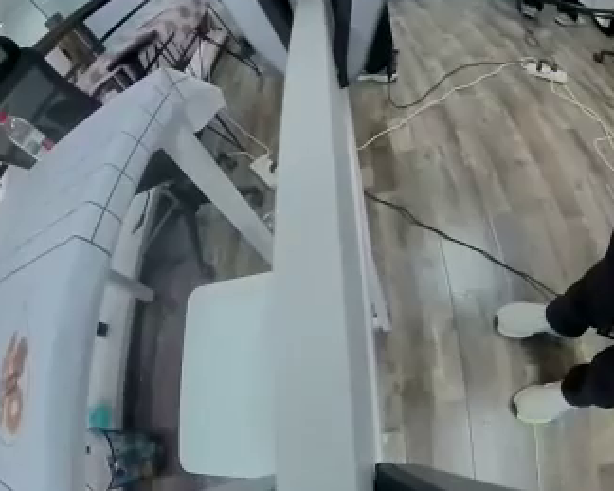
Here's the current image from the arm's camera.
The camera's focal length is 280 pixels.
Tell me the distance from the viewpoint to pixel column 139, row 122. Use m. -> Estimated at 0.445m.
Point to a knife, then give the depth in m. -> This photo doesn't show any knife.
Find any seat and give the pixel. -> column 222, row 374
